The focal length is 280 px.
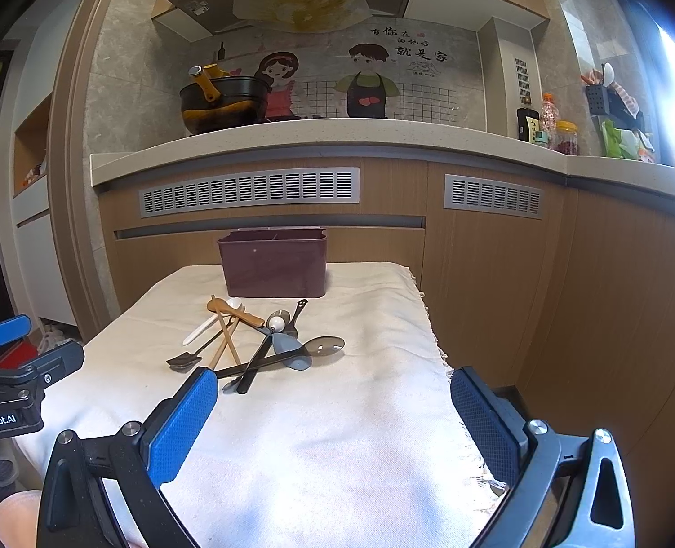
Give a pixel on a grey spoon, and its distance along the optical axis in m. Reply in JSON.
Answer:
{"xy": [322, 345], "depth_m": 0.316}

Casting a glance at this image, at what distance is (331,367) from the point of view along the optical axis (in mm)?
306

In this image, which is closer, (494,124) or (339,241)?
(339,241)

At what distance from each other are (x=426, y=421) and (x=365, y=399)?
65 millimetres

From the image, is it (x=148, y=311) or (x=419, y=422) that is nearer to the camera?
(x=419, y=422)

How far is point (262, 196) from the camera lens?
603mm

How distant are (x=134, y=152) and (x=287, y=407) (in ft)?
3.40

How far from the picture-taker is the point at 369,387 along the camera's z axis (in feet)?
0.88

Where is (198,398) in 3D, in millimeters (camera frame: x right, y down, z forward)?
(-54, 48, 91)

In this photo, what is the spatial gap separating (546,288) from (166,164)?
1087 mm

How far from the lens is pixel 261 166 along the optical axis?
0.58m

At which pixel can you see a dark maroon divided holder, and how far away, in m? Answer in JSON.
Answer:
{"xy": [272, 261], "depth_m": 0.450}

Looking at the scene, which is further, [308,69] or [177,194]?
[308,69]

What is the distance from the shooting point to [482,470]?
0.16 metres

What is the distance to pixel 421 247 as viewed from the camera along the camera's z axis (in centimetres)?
62.3

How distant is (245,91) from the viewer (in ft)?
2.25

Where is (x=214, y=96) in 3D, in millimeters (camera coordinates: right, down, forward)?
(-349, -517, 620)

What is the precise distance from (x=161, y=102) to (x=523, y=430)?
1.35m

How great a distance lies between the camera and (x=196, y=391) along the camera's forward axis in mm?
90
